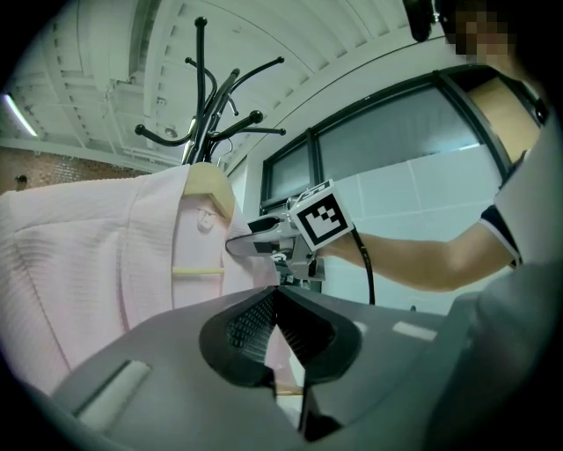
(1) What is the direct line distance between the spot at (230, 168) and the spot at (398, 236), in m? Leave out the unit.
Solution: 2.767
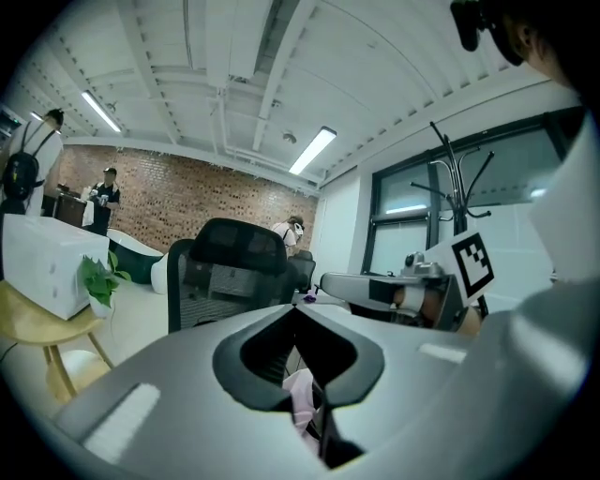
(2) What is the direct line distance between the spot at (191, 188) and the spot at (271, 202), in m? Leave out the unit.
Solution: 1.595
